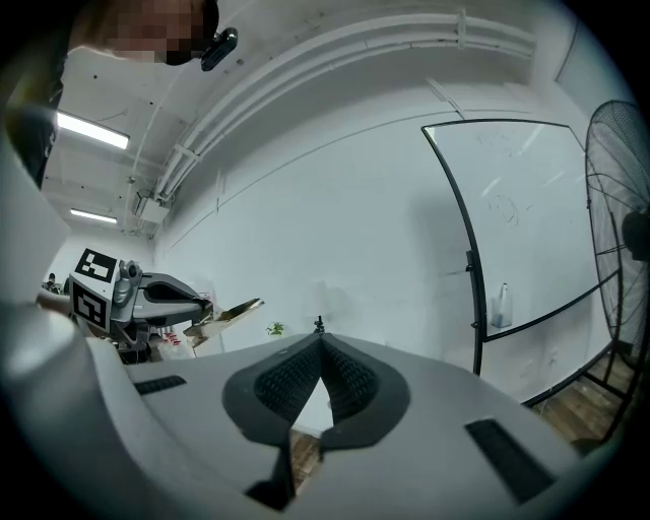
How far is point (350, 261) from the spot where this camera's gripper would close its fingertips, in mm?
827

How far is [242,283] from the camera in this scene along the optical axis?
1300 mm

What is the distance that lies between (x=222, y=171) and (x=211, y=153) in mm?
861

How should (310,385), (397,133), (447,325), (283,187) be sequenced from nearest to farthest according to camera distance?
(310,385) < (447,325) < (397,133) < (283,187)

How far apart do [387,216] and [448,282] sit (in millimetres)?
502

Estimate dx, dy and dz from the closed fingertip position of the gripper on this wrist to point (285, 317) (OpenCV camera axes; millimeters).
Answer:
(-274, 391, 953)

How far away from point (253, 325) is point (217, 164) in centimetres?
245.7

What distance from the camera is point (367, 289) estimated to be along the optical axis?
856mm

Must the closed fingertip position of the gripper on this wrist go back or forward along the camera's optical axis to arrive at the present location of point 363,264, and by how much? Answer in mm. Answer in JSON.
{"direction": "forward", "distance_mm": 777}

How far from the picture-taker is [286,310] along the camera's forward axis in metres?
1.063

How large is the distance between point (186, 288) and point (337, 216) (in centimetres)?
90.7

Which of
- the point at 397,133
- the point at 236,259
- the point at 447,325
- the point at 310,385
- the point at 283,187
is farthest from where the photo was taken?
the point at 236,259

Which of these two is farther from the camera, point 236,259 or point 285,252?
point 236,259

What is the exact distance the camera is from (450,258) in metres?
0.688

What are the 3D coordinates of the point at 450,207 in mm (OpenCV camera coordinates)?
(714, -277, 707)

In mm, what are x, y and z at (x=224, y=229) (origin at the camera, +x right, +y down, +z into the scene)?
(-1115, -309, 1537)

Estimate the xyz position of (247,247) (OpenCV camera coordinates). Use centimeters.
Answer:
(-70.8, -8.5, 132.3)

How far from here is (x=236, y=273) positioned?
1.355 m

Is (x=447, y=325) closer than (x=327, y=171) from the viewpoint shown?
Yes

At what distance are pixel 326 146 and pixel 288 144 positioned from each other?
458 mm

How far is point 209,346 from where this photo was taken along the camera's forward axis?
1.453m

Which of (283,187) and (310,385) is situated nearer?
(310,385)

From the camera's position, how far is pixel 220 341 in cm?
137.3

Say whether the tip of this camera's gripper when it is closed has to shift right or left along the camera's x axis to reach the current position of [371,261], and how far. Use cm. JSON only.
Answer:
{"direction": "right", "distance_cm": 27.7}

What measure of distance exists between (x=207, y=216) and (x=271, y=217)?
1310 millimetres

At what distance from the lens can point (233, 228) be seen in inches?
57.65

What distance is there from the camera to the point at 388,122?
0.906 metres
